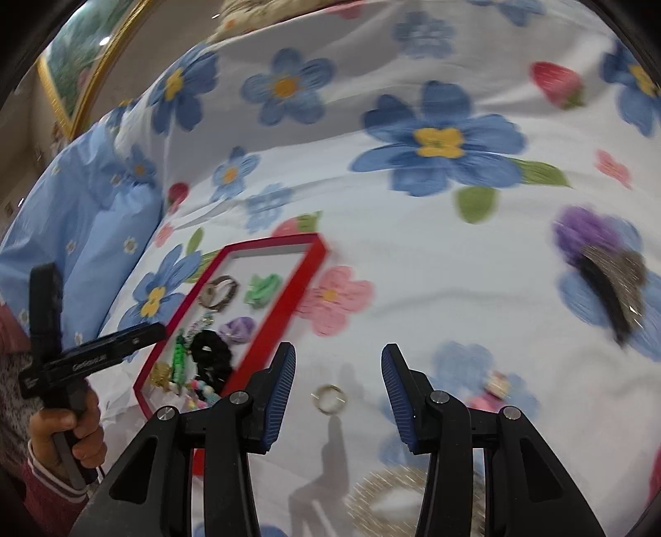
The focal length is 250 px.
Of the spot at pixel (334, 400) and the spot at pixel (269, 390), the more remote from the camera is the spot at pixel (334, 400).
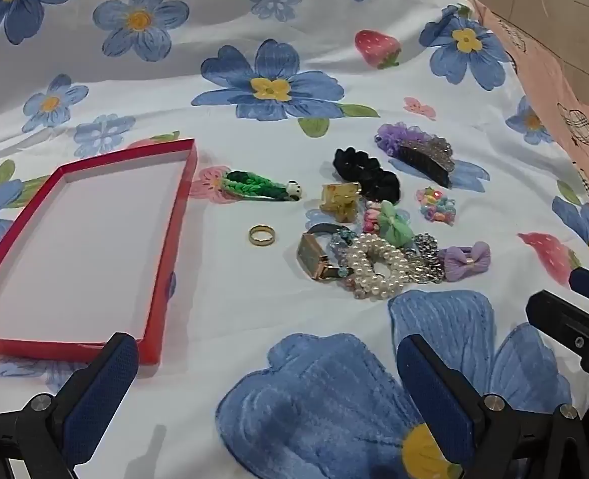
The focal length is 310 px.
Of the spot at pixel (326, 430) and the spot at pixel (61, 196), the more remote from the camera is the spot at pixel (61, 196).
